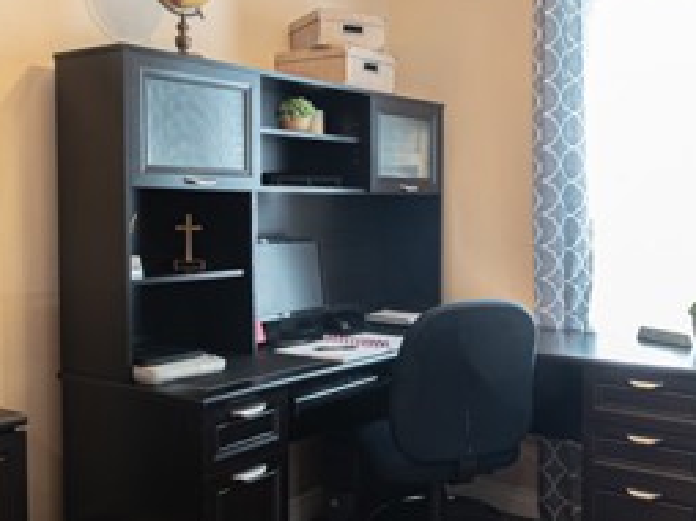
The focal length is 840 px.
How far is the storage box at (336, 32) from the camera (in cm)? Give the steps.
Opposite edges: (286, 29), (385, 29)
Real size ≈ 36.5 cm
Apparent size = 385 - 286 = 99 px
Distance from the camera = focal length * real size / apparent size = 840 * 36.5 / 99 = 309.7 cm
